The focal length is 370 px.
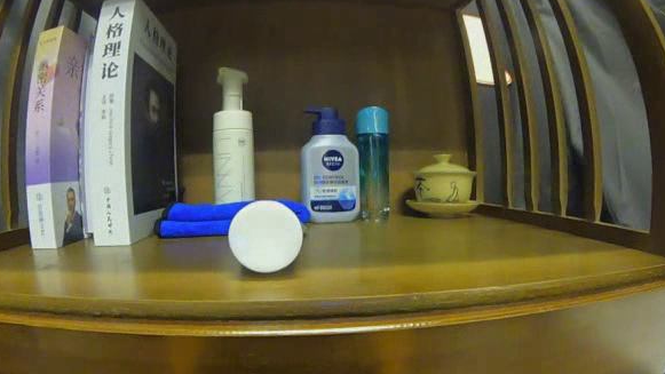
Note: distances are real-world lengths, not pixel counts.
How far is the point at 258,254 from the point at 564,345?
0.153 m

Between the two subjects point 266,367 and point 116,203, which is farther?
point 116,203

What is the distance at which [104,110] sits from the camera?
262 millimetres

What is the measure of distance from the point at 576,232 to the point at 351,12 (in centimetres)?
42.0

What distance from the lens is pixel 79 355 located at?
4.17 inches

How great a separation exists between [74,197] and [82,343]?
226 mm

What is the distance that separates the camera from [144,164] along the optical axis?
31.1 centimetres

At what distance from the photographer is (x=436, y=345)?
0.405 feet

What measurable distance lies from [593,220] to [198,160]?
43.6 cm

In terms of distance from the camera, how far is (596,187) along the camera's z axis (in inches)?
11.27

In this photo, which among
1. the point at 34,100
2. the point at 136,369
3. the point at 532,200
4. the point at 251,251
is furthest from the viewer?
the point at 532,200

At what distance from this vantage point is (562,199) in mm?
329

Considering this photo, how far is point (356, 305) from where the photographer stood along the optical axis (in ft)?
0.429

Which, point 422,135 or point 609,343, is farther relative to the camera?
point 422,135

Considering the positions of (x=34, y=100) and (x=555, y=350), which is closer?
(x=555, y=350)

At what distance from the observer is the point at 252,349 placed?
0.115 m

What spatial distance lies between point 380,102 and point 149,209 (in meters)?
0.318

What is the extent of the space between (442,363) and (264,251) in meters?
0.097

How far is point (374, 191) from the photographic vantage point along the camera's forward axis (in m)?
0.406

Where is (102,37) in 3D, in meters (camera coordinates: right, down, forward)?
(-0.191, -0.163, 0.260)

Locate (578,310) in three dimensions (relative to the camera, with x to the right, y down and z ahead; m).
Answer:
(0.112, 0.056, 0.133)

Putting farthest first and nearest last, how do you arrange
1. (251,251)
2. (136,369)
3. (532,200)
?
(532,200)
(251,251)
(136,369)

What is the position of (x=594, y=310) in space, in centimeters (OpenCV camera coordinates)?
(12.5, 5.7, 13.5)
